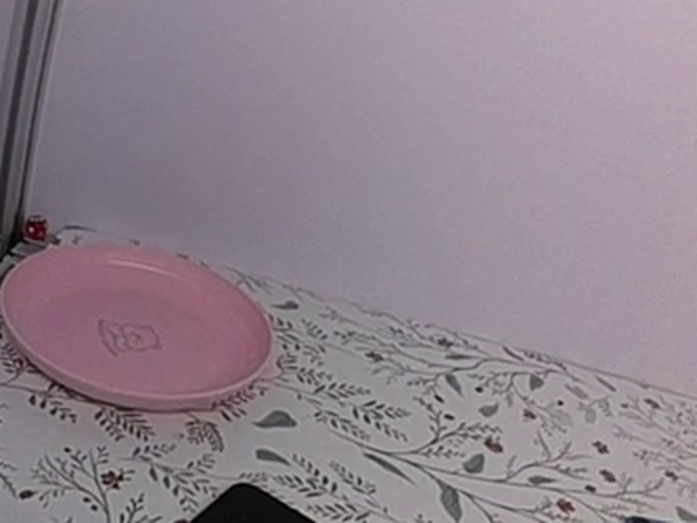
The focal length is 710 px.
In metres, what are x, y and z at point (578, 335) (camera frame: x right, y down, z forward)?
(0.234, 0.074, 0.697)

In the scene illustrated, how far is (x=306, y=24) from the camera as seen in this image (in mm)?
572

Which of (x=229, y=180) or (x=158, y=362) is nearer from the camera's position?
(x=158, y=362)

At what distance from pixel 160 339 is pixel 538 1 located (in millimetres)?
415

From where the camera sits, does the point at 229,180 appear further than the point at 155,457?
Yes

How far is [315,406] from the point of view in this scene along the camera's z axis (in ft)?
1.66

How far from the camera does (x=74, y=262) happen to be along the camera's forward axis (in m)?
0.53

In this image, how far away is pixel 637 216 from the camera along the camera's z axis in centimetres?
64.8

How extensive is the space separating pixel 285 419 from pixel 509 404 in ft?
0.71

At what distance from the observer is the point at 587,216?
0.65 metres

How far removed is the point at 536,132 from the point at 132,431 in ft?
1.38

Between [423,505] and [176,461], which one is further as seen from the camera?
[423,505]

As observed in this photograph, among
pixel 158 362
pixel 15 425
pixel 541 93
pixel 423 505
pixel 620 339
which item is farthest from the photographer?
pixel 620 339

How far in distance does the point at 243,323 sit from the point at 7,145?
26.8cm

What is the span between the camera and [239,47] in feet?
1.90

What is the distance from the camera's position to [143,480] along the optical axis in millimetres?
380

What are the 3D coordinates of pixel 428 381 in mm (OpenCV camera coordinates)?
(67, 100, 589)

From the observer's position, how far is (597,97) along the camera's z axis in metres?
0.60

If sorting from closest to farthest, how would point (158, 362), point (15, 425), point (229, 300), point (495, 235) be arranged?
1. point (15, 425)
2. point (158, 362)
3. point (229, 300)
4. point (495, 235)

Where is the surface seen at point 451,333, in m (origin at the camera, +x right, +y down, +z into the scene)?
(0.099, 0.069, 0.683)

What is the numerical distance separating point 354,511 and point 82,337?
0.727 ft

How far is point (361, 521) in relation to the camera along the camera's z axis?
412mm

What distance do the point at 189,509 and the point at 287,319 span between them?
0.25m
